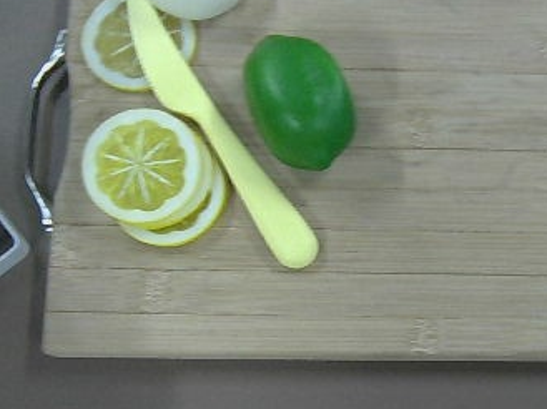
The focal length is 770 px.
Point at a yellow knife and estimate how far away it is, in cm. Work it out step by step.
Location: (221, 142)
Edge pixels: (126, 11), (307, 266)
Span in pixels = sqrt((307 - 126)**2 + (266 - 11)**2) = 313 px
Actual span ~ 16.9 cm
Distance = focal length * actual span / span in pixels = 770 * 16.9 / 313 = 41.6 cm
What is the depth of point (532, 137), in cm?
41.3
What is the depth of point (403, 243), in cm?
39.7
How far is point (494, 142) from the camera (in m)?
0.413
